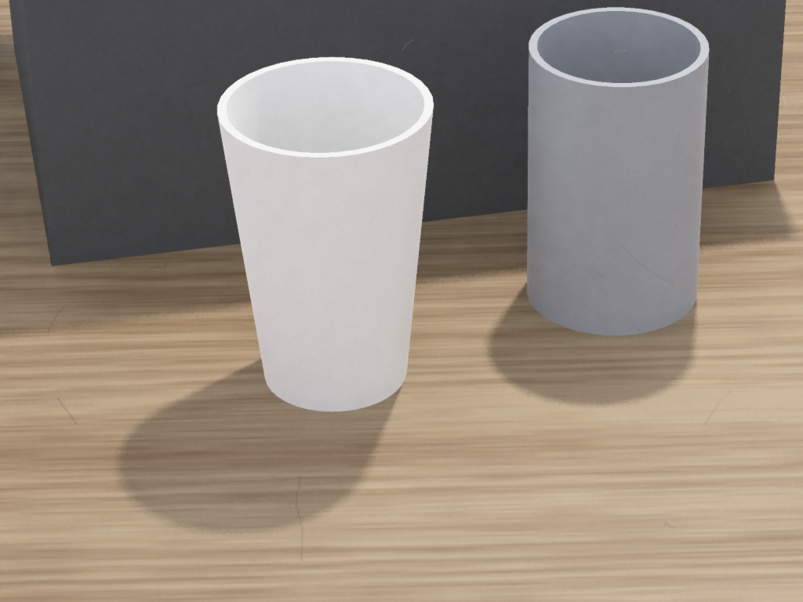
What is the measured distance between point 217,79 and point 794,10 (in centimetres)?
33.7

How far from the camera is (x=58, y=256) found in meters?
1.01

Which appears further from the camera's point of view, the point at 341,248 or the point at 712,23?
the point at 712,23

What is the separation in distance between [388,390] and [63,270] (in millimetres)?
160

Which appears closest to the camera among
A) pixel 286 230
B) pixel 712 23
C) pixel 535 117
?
pixel 286 230

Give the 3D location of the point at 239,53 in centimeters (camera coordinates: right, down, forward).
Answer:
(-6.2, -9.5, 98.0)

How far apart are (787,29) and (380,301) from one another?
0.36 m

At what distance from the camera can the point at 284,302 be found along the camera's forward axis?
896 millimetres

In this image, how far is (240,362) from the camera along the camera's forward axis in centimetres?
94.9

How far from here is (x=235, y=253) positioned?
1.02 metres

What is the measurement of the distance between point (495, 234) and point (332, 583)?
233mm

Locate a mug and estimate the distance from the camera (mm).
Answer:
(615, 168), 922 mm

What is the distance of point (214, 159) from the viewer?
1.00m

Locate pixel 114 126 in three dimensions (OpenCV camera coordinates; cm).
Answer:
(-11.1, -6.7, 98.5)

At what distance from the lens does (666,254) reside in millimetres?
947

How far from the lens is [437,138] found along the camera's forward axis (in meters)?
1.02

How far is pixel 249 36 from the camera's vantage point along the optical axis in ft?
3.21

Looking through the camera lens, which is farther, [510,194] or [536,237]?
[510,194]
